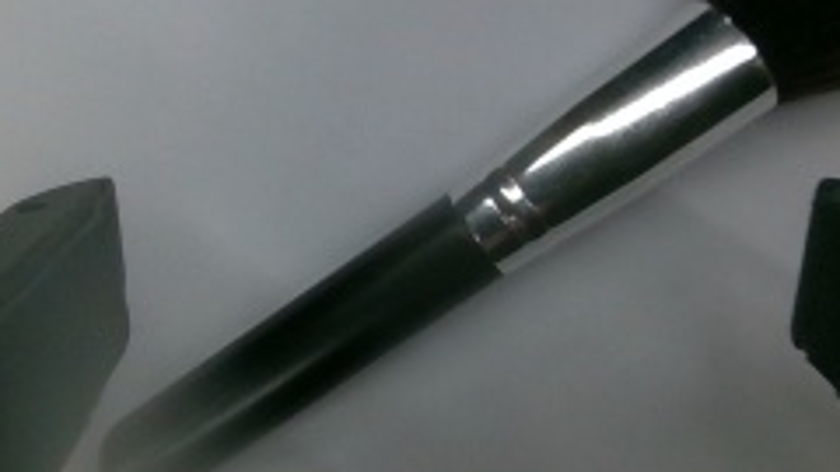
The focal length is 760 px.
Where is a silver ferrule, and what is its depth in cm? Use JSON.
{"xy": [694, 92], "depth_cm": 11.4}
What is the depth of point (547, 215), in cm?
11.9
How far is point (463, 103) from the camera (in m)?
0.14
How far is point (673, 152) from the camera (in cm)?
11.7
